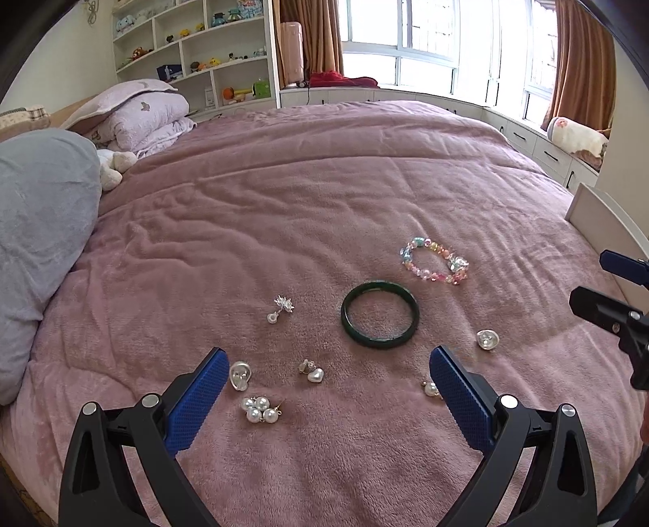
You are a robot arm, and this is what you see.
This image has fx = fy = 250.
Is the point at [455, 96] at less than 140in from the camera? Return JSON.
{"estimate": true}

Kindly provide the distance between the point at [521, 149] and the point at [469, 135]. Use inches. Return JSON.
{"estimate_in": 50.3}

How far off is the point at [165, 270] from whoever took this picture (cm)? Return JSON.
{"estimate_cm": 30.6}

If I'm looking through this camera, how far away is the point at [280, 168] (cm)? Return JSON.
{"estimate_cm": 48.2}

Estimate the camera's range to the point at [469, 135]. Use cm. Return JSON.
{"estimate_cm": 62.5}

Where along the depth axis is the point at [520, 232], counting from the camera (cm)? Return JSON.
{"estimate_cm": 30.9}

